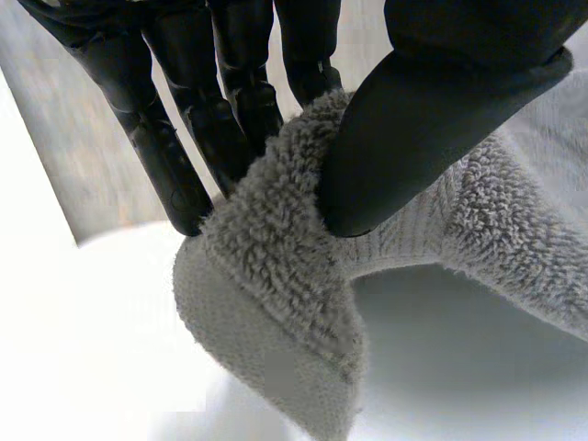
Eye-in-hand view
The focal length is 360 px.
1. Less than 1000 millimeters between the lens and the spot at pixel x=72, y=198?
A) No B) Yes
B)
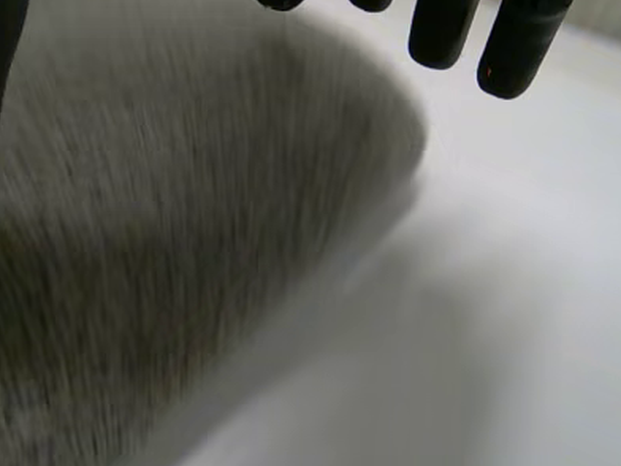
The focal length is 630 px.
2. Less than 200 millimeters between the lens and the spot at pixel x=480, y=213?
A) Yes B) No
B)
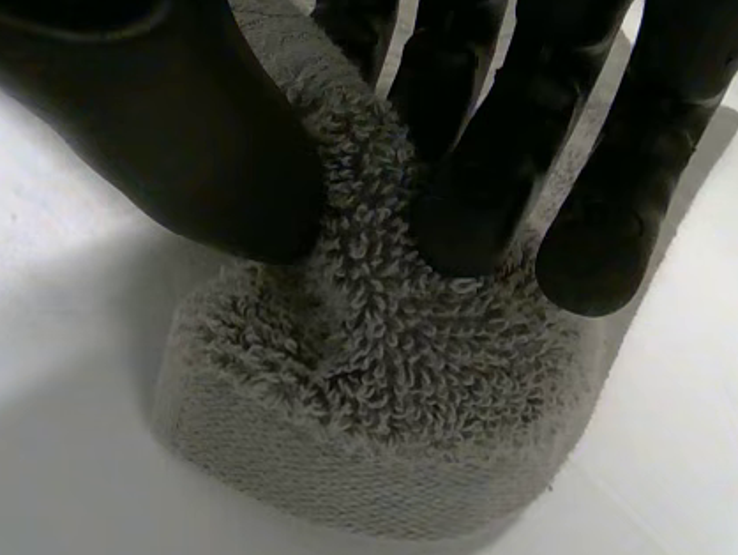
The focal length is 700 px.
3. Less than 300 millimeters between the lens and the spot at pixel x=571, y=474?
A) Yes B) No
A)
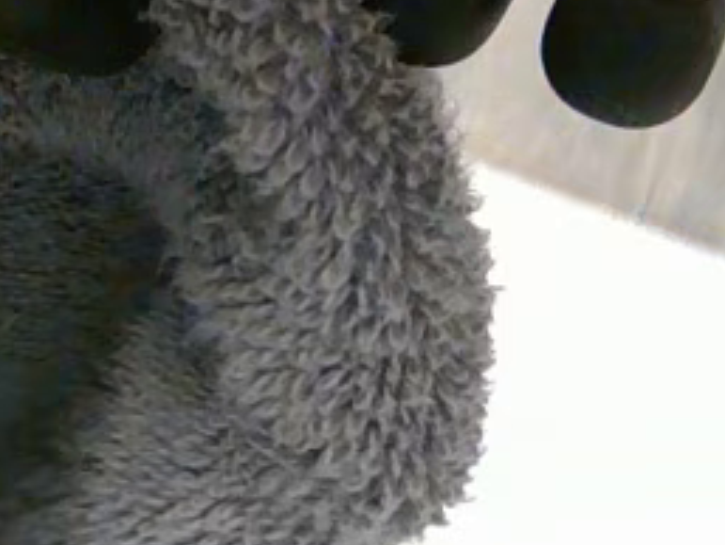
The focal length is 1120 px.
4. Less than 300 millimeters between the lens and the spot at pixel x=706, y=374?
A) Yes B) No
B)
